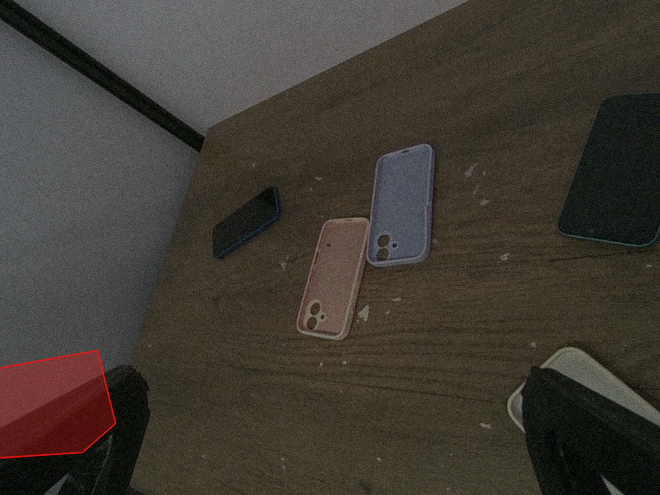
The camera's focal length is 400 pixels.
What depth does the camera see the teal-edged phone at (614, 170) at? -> 34 centimeters or so.
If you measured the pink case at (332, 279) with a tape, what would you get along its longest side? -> Somewhere around 15 centimeters.
